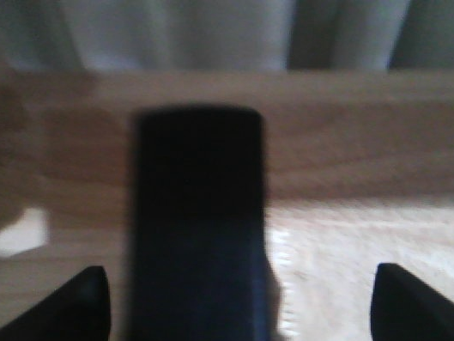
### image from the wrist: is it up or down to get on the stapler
up

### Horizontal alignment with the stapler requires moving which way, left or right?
left

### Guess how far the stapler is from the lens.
12.0 centimeters

